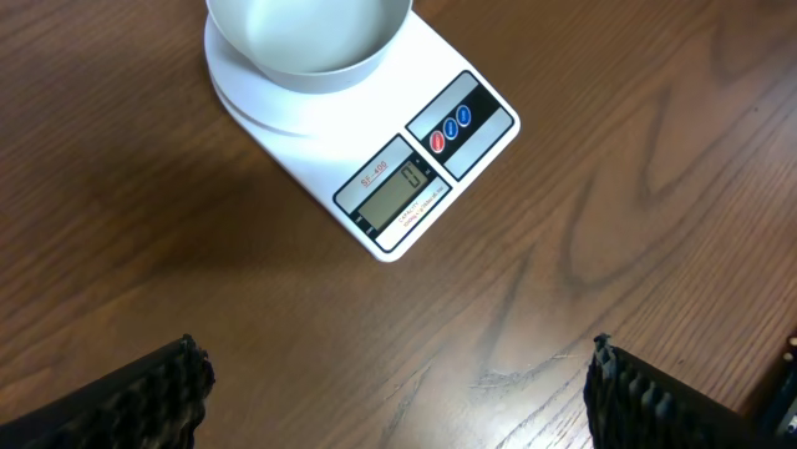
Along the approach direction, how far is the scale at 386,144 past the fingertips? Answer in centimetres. 20.9 centimetres
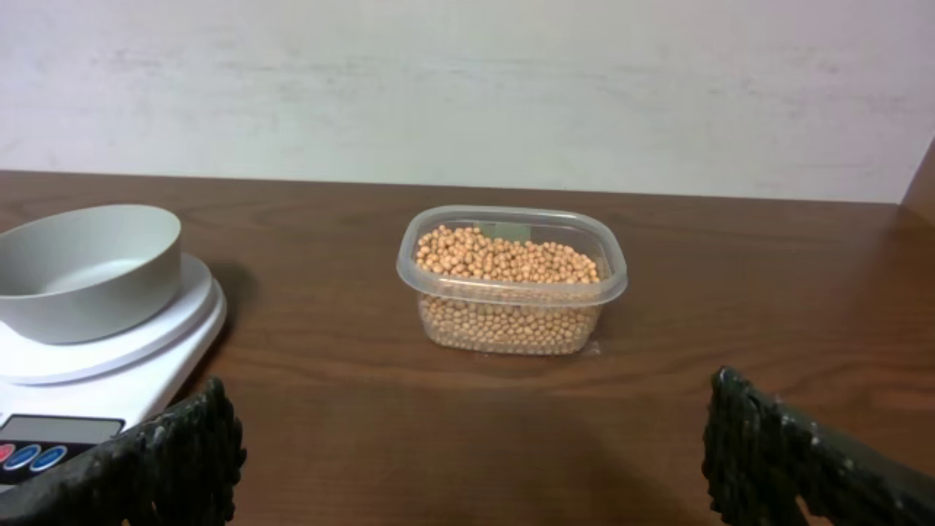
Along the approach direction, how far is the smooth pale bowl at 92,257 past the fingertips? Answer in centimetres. 24.6 centimetres
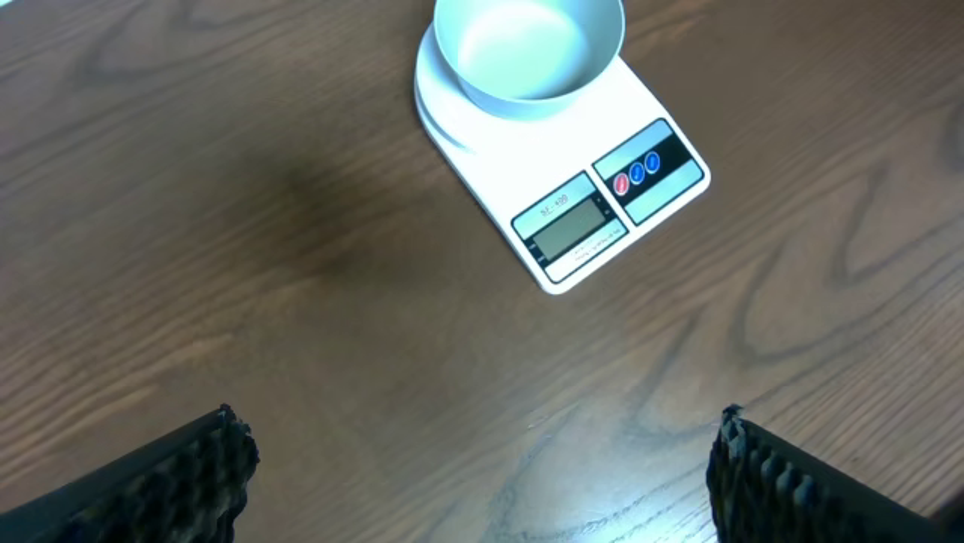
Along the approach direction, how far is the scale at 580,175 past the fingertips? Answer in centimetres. 27.2 centimetres
